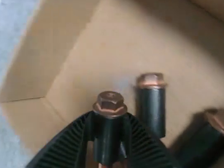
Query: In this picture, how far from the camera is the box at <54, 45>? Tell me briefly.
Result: Around 0.169m.
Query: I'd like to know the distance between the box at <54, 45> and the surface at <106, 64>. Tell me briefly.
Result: Roughly 0.050m in a straight line.
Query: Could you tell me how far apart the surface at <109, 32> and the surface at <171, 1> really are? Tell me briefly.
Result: Looks like 0.055m.
